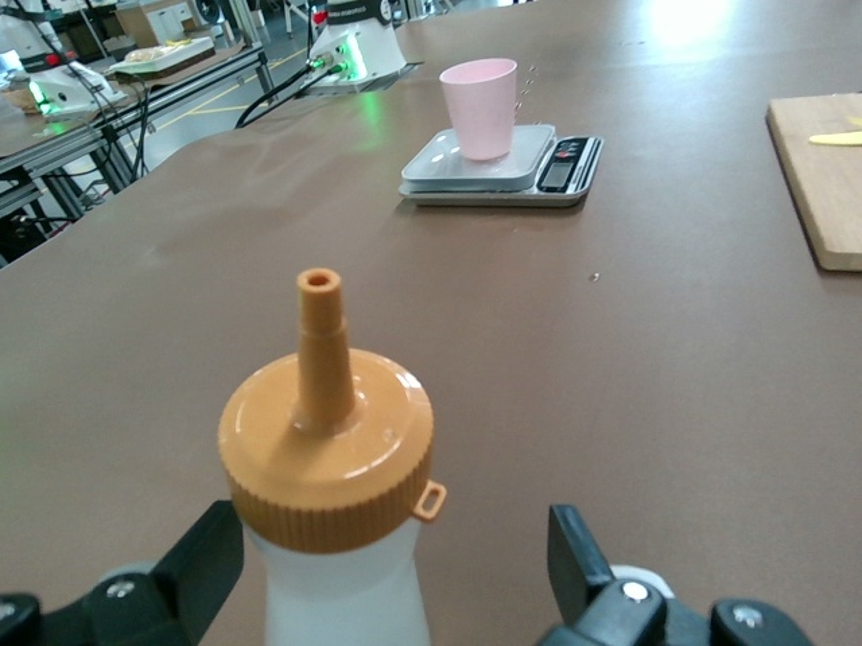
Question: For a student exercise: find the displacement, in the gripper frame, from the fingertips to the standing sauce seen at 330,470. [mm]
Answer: 13 millimeters to the left, 32 millimeters up and 43 millimeters back, gripper frame.

